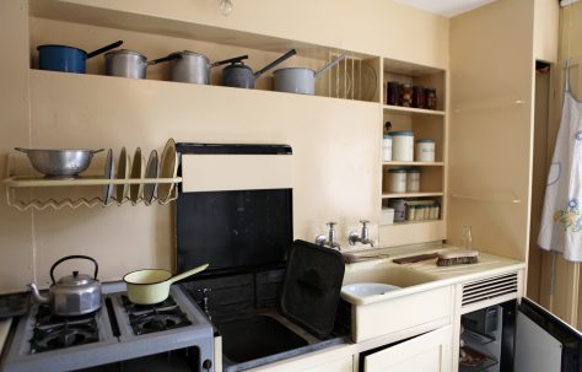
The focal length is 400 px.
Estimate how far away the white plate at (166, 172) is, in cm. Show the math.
Opposite edges: (170, 138), (166, 203)
Physical size ≈ 25.2 cm
Apparent size = √((170 − 166)² + (203 − 138)²) = 65 px
Depth = focal length × physical size / apparent size = 400 × 25.2 / 65 = 155.1 cm
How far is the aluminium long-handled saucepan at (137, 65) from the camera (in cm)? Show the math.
Opposite edges: (105, 53), (178, 57)
Physical size ≈ 28.9 cm
Apparent size = √((178 − 105)² + (57 − 53)²) = 73 px
Depth = focal length × physical size / apparent size = 400 × 28.9 / 73 = 158.4 cm
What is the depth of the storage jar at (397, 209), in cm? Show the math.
Opposite edges: (398, 199), (398, 222)
Physical size ≈ 14.3 cm
Apparent size = 222 − 199 = 23 px
Depth = focal length × physical size / apparent size = 400 × 14.3 / 23 = 248.7 cm
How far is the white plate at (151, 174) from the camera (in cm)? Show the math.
Opposite edges: (153, 149), (148, 204)
Physical size ≈ 21.2 cm
Apparent size = √((153 − 148)² + (204 − 149)²) = 55 px
Depth = focal length × physical size / apparent size = 400 × 21.2 / 55 = 154.2 cm
